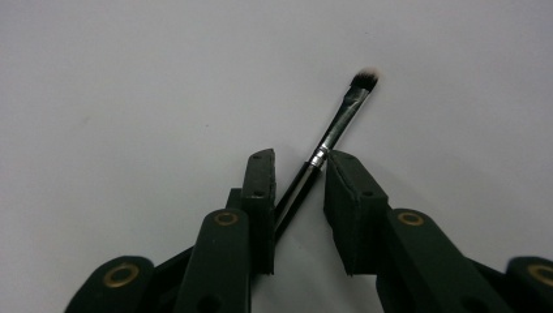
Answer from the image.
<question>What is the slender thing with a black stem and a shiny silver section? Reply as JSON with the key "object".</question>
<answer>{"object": "makeup brush"}</answer>
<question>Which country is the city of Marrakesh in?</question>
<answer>Morocco</answer>
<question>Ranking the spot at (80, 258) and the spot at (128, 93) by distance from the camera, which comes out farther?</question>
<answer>The spot at (128, 93).</answer>
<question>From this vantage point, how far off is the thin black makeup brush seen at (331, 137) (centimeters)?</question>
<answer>11.9 cm.</answer>
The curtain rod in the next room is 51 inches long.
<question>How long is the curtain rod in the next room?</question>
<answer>51 inches</answer>
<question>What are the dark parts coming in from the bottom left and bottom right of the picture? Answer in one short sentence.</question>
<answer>They are the jaws of a gripper.</answer>
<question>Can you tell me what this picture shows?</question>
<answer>A slim black makeup brush lies on a plain white surface, with the two dark jaws of a gripper on either side of its handle.</answer>
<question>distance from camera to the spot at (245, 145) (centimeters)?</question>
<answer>11.9 cm.</answer>
